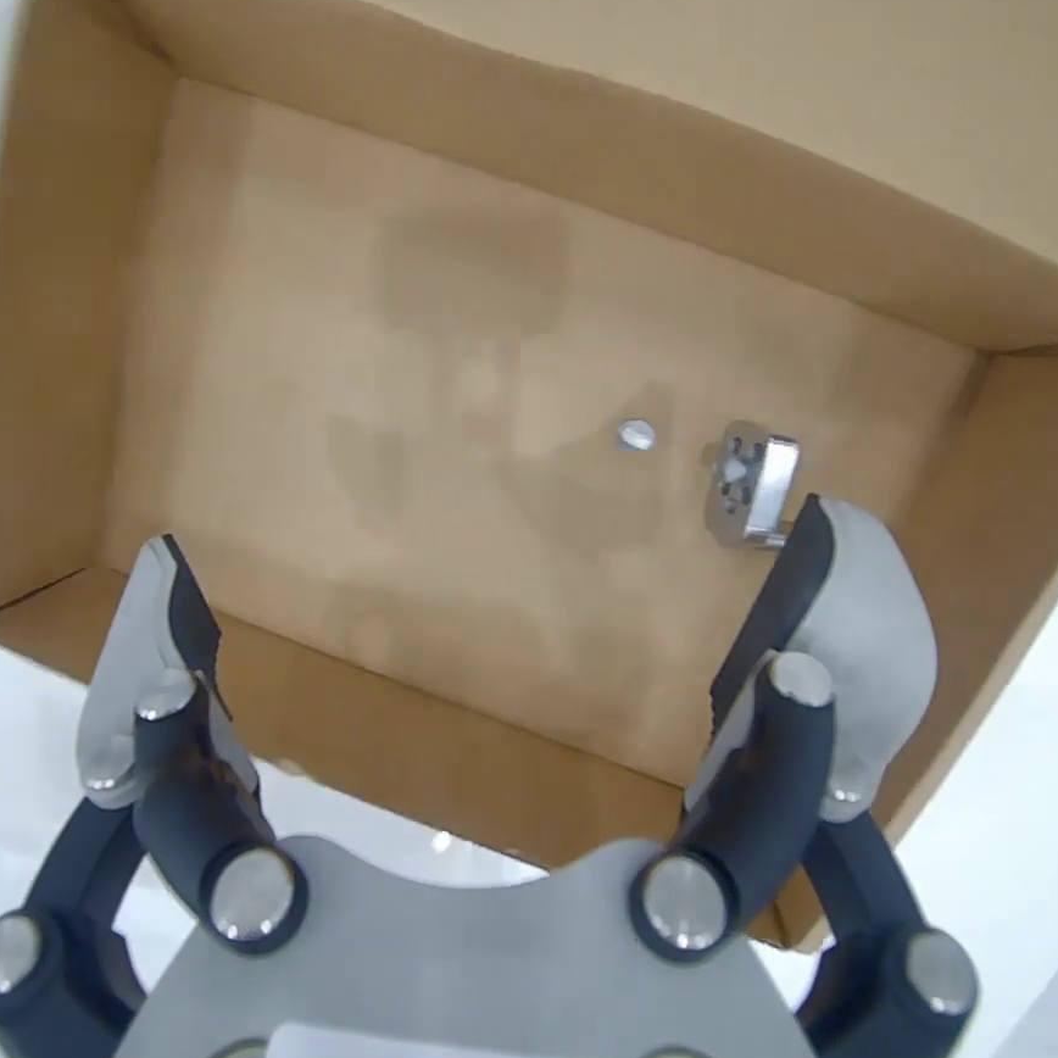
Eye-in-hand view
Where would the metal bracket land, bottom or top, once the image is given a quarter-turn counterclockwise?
top

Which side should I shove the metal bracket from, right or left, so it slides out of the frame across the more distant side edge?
right

